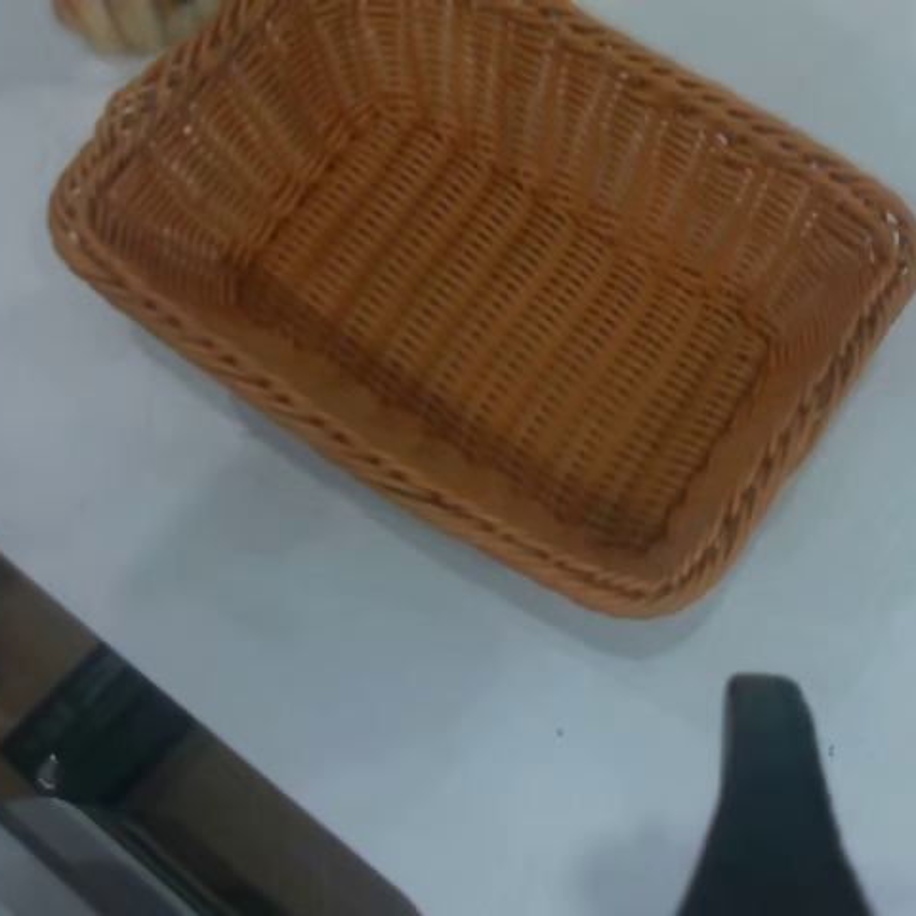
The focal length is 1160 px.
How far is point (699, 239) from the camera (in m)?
0.505
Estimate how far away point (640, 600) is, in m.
0.392
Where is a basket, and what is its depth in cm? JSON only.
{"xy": [489, 516], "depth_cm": 41.2}
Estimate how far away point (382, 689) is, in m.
0.479
